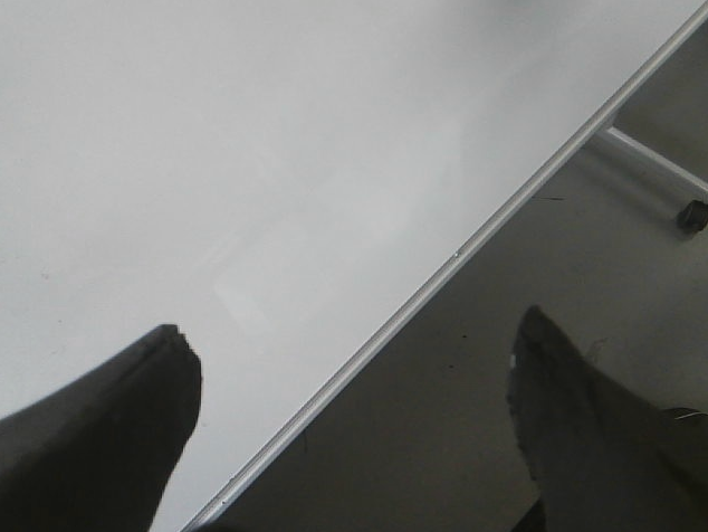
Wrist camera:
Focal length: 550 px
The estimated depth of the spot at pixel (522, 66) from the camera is 45 centimeters.
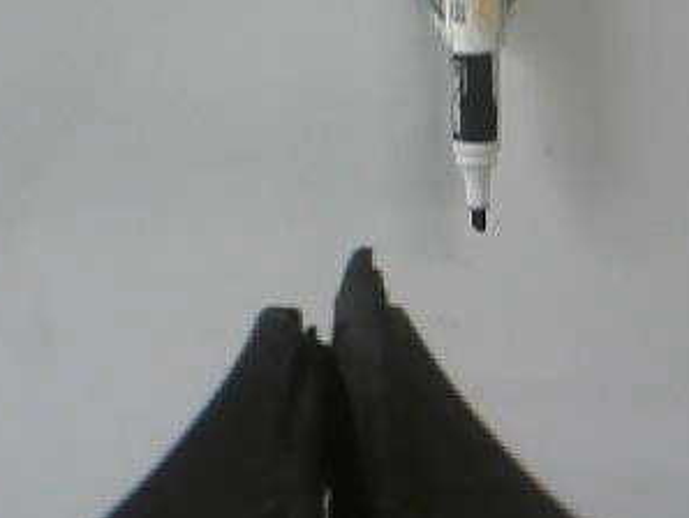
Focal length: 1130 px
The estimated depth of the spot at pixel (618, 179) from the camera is 37 centimeters.
